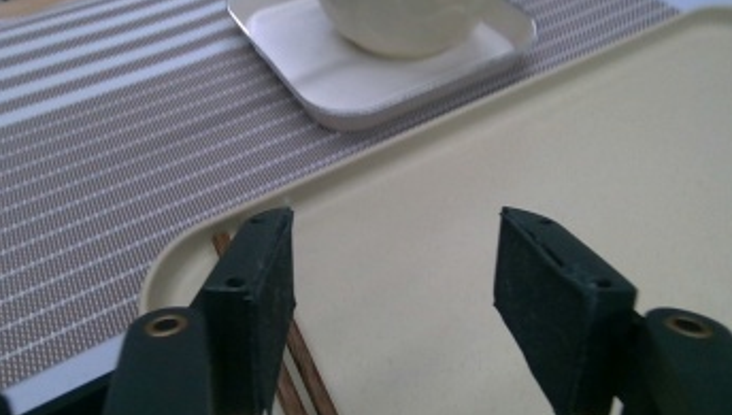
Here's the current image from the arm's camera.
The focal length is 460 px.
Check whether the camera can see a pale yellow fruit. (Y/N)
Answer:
N
